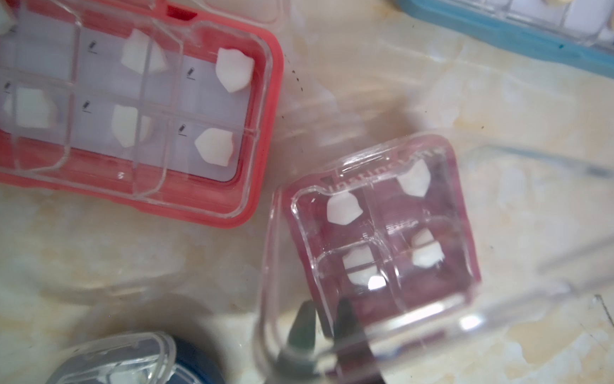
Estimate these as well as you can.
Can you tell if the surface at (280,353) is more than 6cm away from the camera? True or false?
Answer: True.
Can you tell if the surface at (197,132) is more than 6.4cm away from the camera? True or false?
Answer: True.
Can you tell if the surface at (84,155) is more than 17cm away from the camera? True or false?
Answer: False.
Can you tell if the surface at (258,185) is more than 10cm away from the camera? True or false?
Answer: False.
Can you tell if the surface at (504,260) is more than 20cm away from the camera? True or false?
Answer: False.
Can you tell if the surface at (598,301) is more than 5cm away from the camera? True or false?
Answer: True.
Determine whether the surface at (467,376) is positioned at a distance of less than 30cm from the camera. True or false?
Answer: True.
